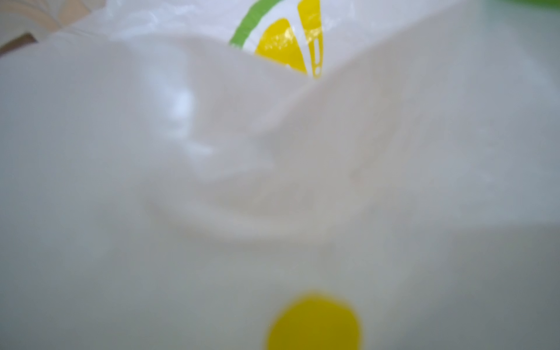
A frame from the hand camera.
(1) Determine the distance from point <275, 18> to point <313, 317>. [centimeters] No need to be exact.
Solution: 16
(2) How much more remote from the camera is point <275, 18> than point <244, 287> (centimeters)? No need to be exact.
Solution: 3
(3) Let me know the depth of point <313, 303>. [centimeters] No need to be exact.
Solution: 8
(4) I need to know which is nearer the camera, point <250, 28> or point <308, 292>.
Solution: point <308, 292>
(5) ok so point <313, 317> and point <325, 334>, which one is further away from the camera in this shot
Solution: point <313, 317>
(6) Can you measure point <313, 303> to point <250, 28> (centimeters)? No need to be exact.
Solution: 15
